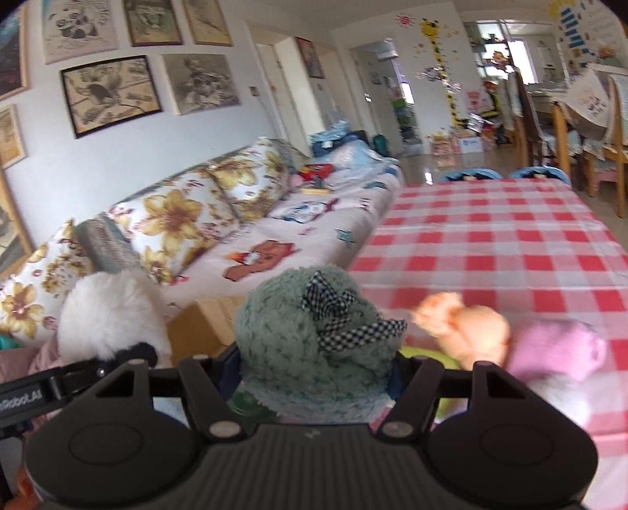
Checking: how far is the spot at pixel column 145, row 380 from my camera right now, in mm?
71
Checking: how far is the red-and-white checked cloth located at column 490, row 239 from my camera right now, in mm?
483
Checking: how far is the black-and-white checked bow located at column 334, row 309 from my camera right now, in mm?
118
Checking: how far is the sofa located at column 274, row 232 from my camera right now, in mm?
1171
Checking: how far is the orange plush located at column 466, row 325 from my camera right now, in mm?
251
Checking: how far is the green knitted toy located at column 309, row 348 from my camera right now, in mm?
105
